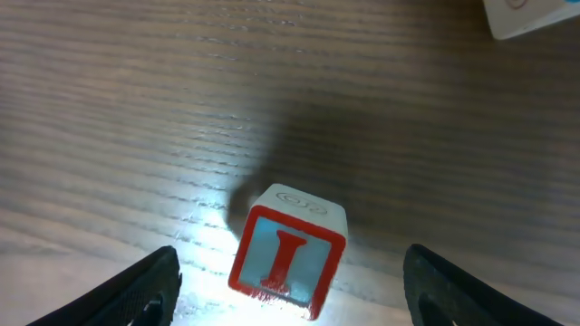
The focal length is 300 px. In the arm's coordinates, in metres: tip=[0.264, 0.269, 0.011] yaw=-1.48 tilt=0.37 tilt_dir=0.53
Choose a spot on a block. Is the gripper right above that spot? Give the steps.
Block: at (293, 243)
Spot straight below the gripper: (286, 269)
Error right in the image ≈ 0.003 m
Error up in the image ≈ 0.012 m
Image right, in the arm's axes = (cos(yaw), sin(yaw)) = (cos(-1.48), sin(-1.48)) = (0.091, -0.996)
Image up, in the arm's axes = (-sin(yaw), cos(yaw)) = (0.996, 0.091)
Move = error right · image right + error up · image up = 0.003 · (0.091, -0.996) + 0.012 · (0.996, 0.091) = (0.012, -0.002) m
Target = tip + move = (0.264, 0.269) + (0.012, -0.002) = (0.276, 0.267) m
Length of the move = √(0.012² + (-0.002)²) = 0.012 m
Lined up (within 0.02 m)? 0.012 < 0.02, so yes
